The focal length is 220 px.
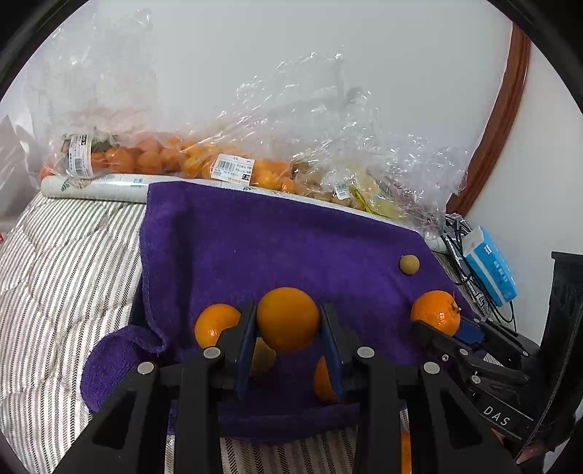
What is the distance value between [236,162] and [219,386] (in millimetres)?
271

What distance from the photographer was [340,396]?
0.068 meters

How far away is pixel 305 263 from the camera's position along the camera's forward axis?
22.3 centimetres

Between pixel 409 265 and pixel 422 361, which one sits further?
pixel 409 265

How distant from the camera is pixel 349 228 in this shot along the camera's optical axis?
268 millimetres

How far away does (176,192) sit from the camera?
0.615 ft

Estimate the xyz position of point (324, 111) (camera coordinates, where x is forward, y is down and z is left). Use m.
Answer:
(0.293, -0.219, -0.057)

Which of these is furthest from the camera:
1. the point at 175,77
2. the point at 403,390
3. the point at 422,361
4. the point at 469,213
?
the point at 469,213

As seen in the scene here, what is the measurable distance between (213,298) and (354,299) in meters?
0.131

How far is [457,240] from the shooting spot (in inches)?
14.06

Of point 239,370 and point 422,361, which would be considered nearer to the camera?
point 239,370

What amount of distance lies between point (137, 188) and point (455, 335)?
346mm

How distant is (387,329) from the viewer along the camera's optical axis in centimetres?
19.3

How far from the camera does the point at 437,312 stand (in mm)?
131

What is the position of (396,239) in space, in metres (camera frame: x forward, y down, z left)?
(0.289, -0.020, -0.154)

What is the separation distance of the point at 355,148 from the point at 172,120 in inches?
11.08

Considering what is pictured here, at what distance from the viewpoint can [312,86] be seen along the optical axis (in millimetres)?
254

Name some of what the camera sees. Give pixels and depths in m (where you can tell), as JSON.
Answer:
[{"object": "purple towel", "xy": [273, 241], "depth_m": 0.230}, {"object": "bed cover", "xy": [66, 263]}, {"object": "blue tissue box", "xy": [490, 268]}]
